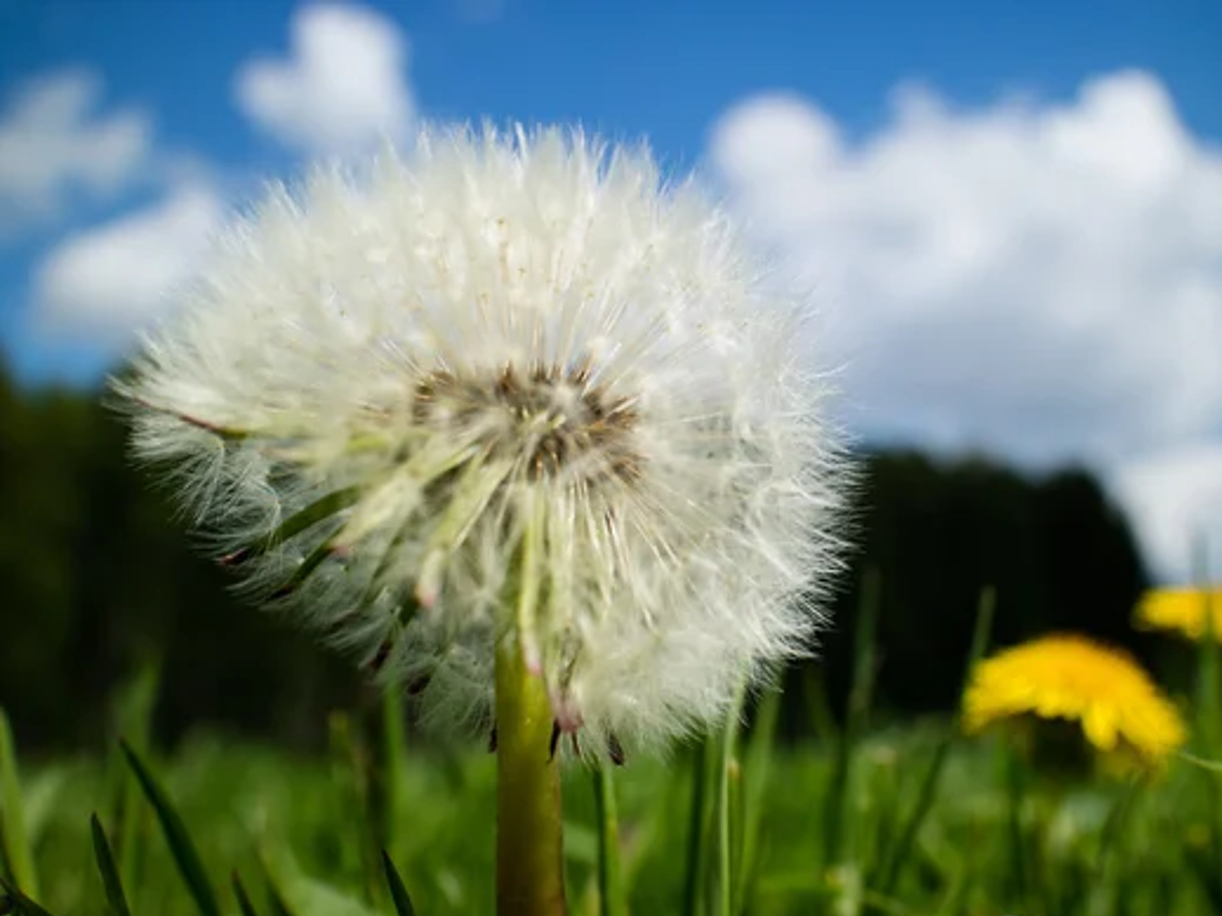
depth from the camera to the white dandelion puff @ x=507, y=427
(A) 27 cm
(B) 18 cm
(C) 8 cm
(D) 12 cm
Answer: D
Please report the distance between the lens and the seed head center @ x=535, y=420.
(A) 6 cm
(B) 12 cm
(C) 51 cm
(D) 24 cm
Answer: B
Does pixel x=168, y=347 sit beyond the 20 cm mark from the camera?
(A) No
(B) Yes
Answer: A
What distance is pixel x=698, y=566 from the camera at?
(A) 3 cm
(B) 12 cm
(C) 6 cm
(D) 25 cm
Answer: B
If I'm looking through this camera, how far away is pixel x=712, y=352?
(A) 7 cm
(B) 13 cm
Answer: B
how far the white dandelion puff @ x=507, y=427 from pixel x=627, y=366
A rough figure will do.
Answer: 1 cm
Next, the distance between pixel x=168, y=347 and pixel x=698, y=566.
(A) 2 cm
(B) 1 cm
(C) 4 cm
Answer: C
